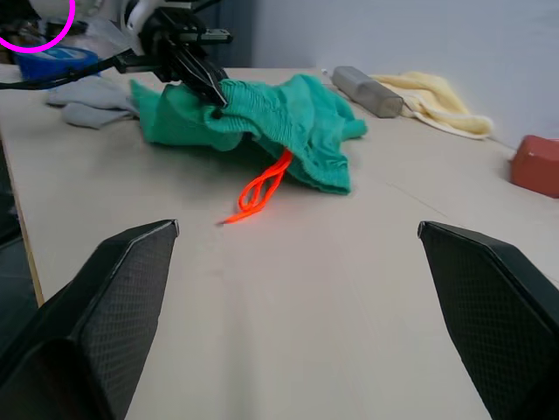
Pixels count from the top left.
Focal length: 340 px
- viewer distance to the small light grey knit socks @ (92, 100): 18.7 inches
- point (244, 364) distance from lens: 8.0 inches
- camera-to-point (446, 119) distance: 28.2 inches
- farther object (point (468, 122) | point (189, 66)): Point (468, 122)
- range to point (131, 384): 2.7 inches
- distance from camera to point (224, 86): 12.4 inches
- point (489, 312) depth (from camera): 2.7 inches
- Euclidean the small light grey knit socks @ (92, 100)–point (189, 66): 9.9 inches
